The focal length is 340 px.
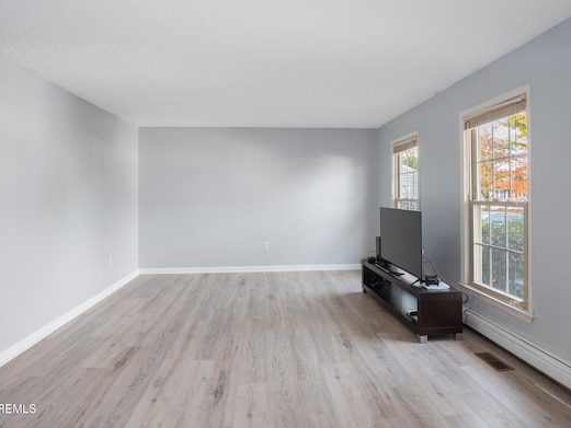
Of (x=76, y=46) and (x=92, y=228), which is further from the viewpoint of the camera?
(x=92, y=228)

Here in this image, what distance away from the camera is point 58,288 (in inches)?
130

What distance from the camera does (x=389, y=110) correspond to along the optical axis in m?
4.45

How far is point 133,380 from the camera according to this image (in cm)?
228

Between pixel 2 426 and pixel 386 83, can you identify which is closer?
pixel 2 426

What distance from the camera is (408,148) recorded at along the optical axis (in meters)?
4.55

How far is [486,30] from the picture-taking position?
7.40 ft

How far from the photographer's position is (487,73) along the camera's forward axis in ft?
9.38

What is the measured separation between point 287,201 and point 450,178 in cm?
275

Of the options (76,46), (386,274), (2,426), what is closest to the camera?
(2,426)

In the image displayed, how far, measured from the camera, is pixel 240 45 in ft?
8.15

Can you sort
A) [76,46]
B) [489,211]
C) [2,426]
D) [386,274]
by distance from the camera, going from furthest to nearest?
1. [386,274]
2. [489,211]
3. [76,46]
4. [2,426]

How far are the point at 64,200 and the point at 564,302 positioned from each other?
14.0 ft

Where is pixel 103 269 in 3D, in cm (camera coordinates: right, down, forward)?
(-229, 70, 427)

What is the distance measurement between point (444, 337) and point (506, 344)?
1.55 feet

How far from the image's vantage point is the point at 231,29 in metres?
2.24

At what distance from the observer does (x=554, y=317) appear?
2.24 m

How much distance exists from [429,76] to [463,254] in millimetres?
1714

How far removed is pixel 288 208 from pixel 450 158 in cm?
279

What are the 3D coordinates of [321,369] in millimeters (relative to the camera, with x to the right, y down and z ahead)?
(260, 1111, 2406)

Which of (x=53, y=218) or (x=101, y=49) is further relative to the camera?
(x=53, y=218)

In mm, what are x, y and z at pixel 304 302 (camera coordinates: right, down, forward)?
(222, 1047, 3978)

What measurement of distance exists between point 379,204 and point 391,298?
2.31 metres
